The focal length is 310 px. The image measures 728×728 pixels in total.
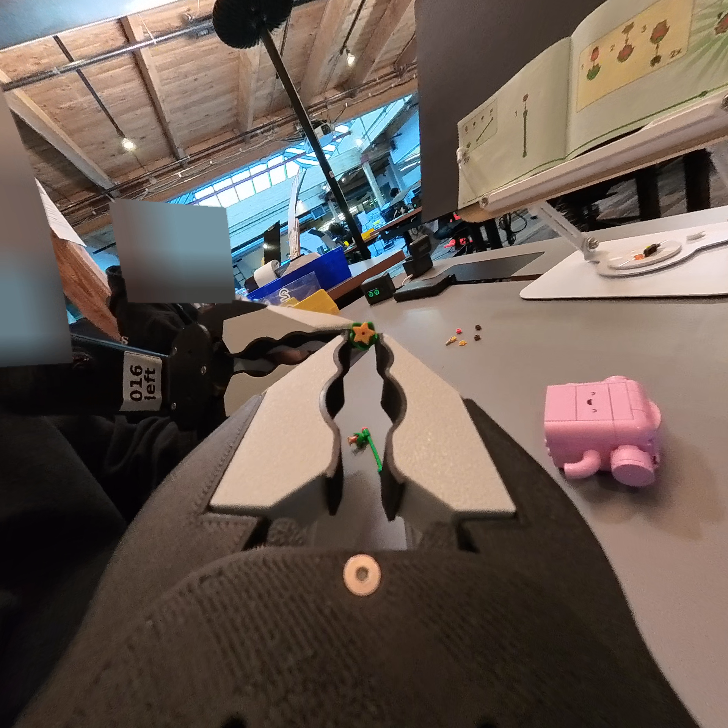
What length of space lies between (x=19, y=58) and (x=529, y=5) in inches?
182.89

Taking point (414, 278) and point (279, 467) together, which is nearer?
point (279, 467)

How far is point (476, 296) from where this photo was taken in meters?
0.516

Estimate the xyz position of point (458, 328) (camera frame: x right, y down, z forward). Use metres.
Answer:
(0.135, -0.051, 0.439)

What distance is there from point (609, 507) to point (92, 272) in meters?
2.243

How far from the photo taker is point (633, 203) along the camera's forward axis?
2530mm

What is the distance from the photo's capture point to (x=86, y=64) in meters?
2.644

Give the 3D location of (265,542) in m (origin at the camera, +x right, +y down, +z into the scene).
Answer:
(-0.020, 0.036, 0.062)

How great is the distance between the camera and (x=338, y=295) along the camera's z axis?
0.970 meters

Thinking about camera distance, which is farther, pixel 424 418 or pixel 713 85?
pixel 713 85

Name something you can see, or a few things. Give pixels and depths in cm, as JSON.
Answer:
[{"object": "small bud", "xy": [360, 438], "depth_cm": 30.3}, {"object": "white stand", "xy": [583, 244], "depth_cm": 41.0}, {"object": "open instruction booklet", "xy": [590, 98], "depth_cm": 25.7}, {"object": "grey table", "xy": [607, 535], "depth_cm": 15.0}]

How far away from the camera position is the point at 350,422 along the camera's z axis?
35.7 cm

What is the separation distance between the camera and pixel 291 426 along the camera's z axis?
0.273 ft

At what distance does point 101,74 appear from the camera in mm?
3248

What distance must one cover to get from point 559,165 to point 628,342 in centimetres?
16.9

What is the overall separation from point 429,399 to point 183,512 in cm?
6.7

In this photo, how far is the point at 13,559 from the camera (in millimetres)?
222

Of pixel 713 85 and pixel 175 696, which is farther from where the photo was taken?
pixel 713 85
